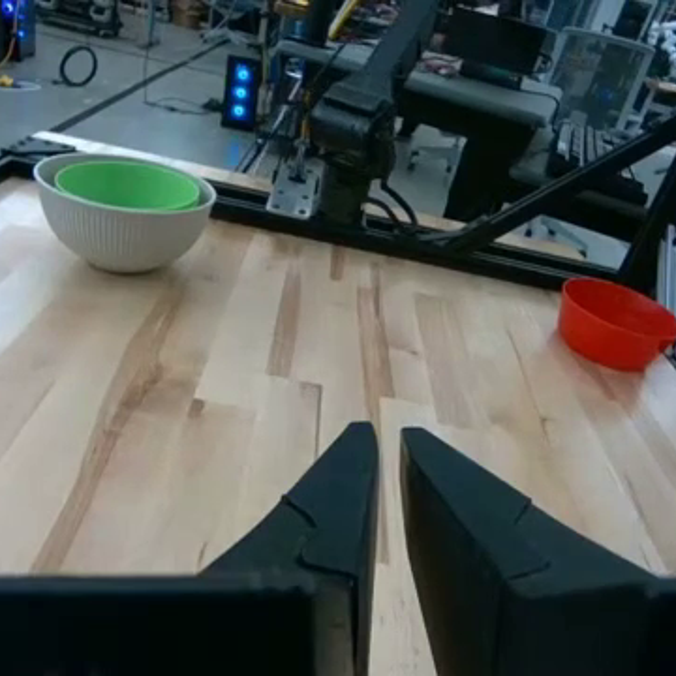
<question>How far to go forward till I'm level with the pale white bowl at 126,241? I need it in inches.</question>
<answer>15.2</answer>
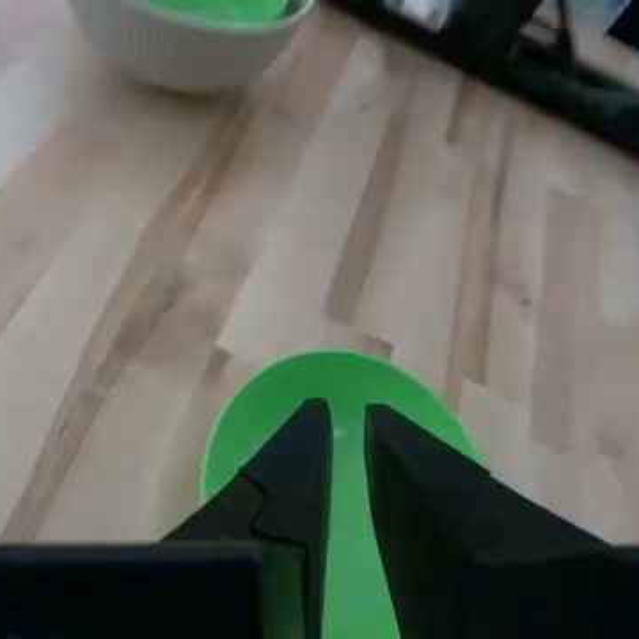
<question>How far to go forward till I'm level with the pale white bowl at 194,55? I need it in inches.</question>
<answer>9.3</answer>
